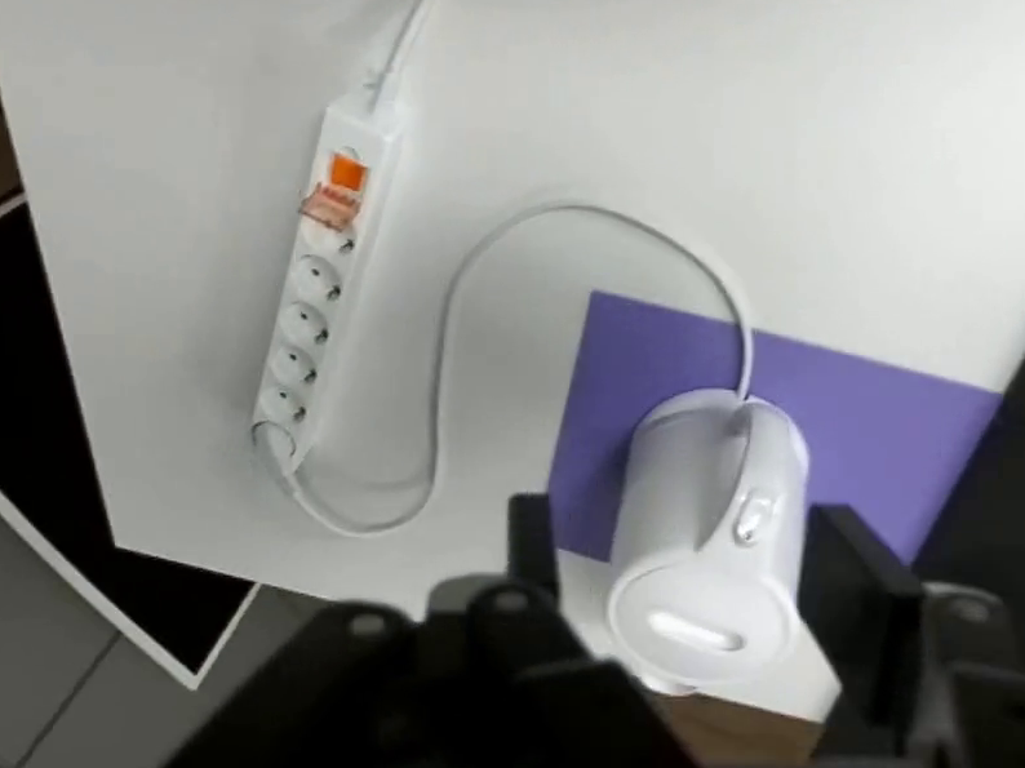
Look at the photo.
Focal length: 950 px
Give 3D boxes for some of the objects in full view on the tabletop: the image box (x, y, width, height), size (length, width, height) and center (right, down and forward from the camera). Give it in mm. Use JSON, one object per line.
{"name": "white power strip", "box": [252, 88, 151, 388], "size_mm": [333, 59, 38], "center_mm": [-145, -64, 731]}

